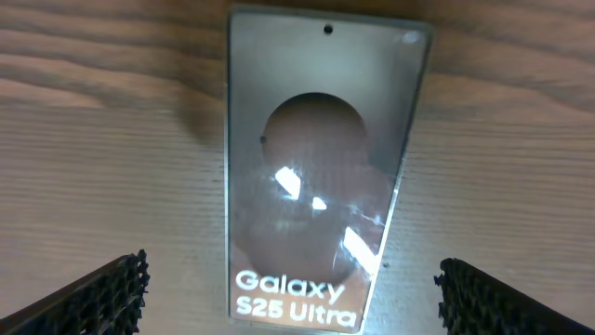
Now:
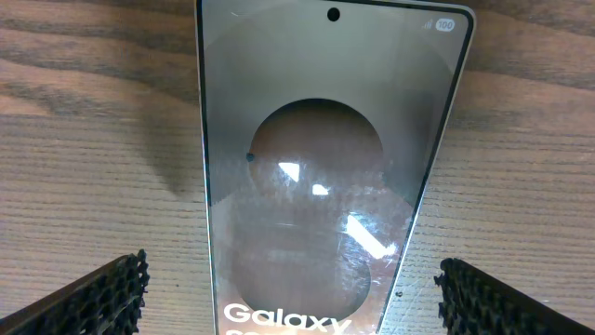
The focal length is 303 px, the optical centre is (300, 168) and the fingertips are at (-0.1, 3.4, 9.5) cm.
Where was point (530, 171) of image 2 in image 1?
[488, 155]
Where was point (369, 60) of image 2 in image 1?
[356, 64]
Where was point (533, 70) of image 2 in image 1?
[483, 73]
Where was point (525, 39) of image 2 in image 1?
[475, 49]
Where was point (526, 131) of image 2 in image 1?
[482, 122]
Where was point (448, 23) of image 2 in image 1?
[412, 37]
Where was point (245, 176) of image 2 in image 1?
[259, 155]
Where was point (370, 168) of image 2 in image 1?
[357, 149]
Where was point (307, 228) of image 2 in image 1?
[307, 201]
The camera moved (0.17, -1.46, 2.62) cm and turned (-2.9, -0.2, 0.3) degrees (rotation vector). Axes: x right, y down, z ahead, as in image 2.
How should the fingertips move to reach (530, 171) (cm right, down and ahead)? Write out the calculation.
Match in image 1: (488, 155)
Lens distortion: small
Without the rotation = (488, 155) rotated by (2.9, 0.2, -0.3) degrees = (490, 139)
Disparity in x = 490 − 530 = -40 px
Pixels from centre = 490 − 300 = 190 px
Depth = (focal length × move right − pixels from centre × move ahead) ÷ disparity = (303 × 0.17 − 190 × 2.62) ÷ (-40) = (51.51 − 497.8) ÷ (-40) = -446.29 ÷ (-40) = 11.2 cm
Right of the camera = (x − centre x) × depth ÷ focal length = (530 − 300) × 11.2 ÷ 303 = 8.5 cm
Down from the camera = (y − centre y) × depth ÷ focal length = (171 − 168) × 11.2 ÷ 303 = 0.1 cm
From the fingertips = (right, down, depth) − fingertips = (8.5, 0.1, 11.2) − (-0.1, 3.4, 9.5) = (8.6, -3.3, 1.7) cm
Between the fingers? no
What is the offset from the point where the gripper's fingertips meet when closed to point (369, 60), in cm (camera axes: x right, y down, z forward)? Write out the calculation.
Match in image 1: (356, 64)
Lens distortion: small
Without the rotation = (356, 64) rotated by (2.9, 0.2, -0.3) degrees = (358, 46)
Disparity in y = 46 − 60 = -14 px
Pixels from centre = 46 − 168 = -122 px
Depth = (focal length × move down − pixels from centre × move ahead) ÷ disparity = (303 × (-1.46) − (-122) × 2.62) ÷ (-14) = (-442.38 − (-319.64)) ÷ (-14) = -122.74 ÷ (-14) = 8.8 cm
Right of the camera = (x − centre x) × depth ÷ focal length = (369 − 300) × 8.8 ÷ 303 = 2.0 cm
Down from the camera = (y − centre y) × depth ÷ focal length = (60 − 168) × 8.8 ÷ 303 = -3.1 cm
From the fingertips = (right, down, depth) − fingertips = (2.0, -3.1, 8.8) − (-0.1, 3.4, 9.5) = (2.1, -6.5, -0.7) cm
Between the fingers? no
